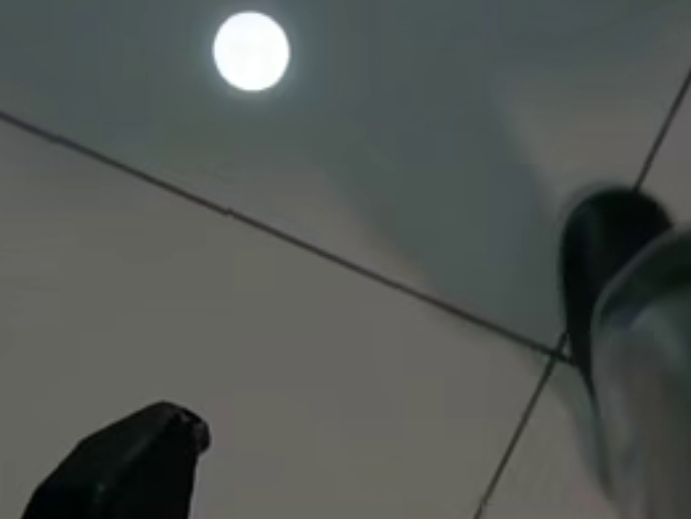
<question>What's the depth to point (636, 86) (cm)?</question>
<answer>The distance from the camera to point (636, 86) is 58 cm.</answer>
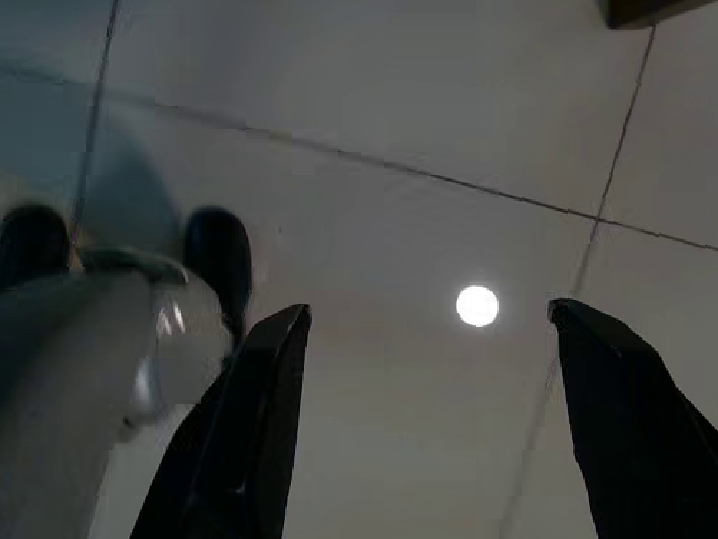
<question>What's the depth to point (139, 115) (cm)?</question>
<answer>The distance from the camera to point (139, 115) is 62 cm.</answer>
